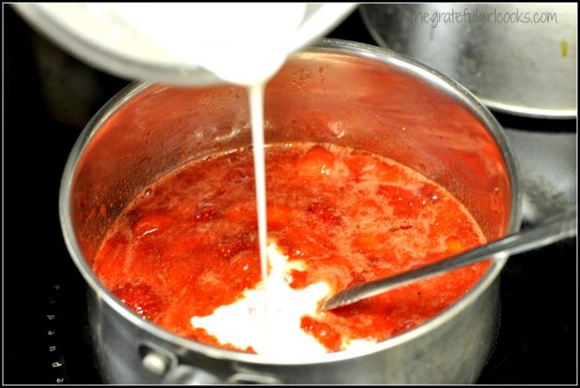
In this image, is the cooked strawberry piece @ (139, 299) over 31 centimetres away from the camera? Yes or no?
Yes.
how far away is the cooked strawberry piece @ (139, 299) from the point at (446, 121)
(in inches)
~6.5 inches.
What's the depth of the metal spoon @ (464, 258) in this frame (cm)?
~53.1 centimetres.
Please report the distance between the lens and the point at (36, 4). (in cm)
~48.6 centimetres.
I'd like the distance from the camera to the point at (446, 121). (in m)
~0.633 metres.
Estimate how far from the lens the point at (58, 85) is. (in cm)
~70.6 centimetres.
